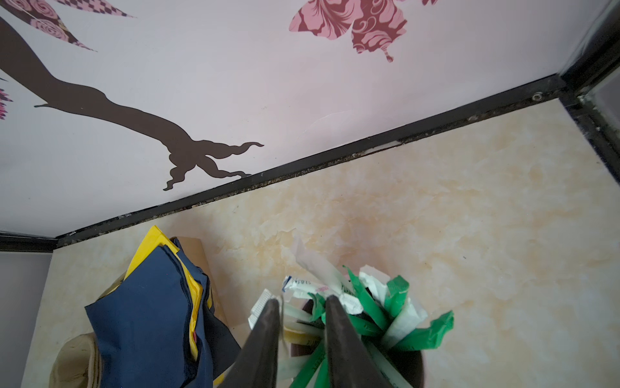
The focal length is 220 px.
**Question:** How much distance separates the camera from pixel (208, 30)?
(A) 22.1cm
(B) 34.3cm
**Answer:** A

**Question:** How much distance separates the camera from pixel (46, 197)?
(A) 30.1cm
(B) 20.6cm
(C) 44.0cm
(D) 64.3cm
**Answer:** C

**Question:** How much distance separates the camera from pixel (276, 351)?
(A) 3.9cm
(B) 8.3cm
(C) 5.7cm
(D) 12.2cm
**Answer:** B

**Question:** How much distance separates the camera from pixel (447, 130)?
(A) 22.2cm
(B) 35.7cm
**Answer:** B

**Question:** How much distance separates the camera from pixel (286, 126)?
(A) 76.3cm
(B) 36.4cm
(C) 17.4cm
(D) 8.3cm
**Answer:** B

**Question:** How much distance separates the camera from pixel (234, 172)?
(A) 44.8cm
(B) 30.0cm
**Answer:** A

